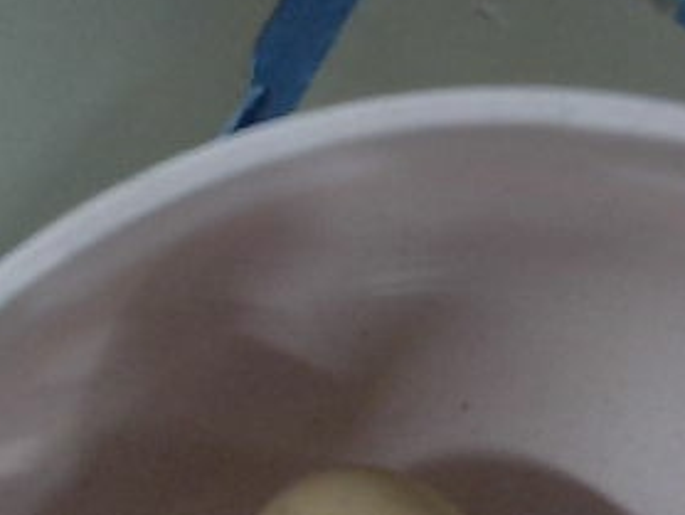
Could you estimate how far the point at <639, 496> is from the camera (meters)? About 0.165 meters.
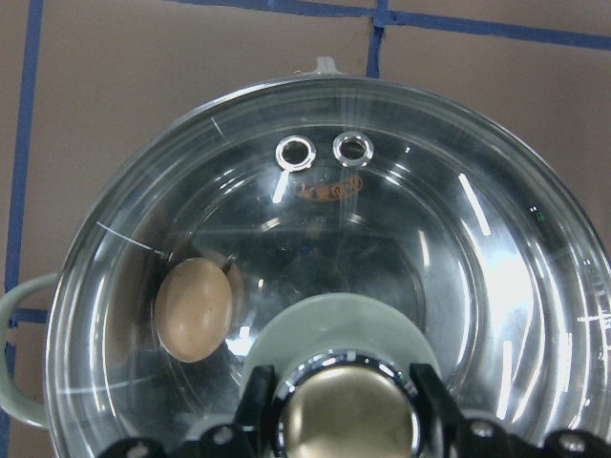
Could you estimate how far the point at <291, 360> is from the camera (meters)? About 0.148 meters.
